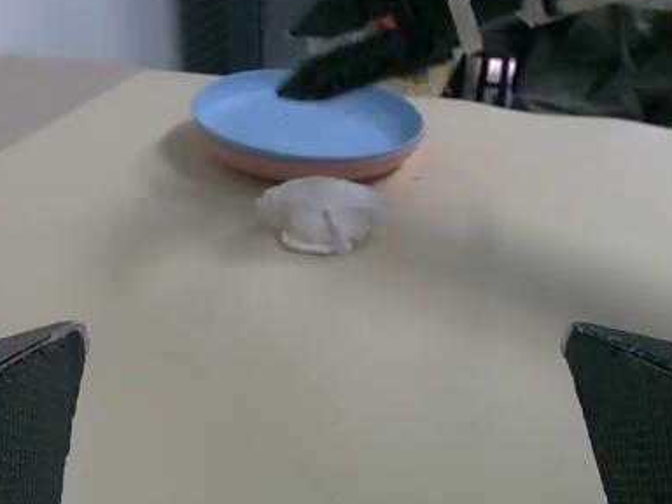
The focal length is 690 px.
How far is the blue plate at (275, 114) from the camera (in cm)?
56.8
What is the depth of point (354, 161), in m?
0.49
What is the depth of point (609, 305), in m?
0.39
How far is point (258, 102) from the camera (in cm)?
62.7
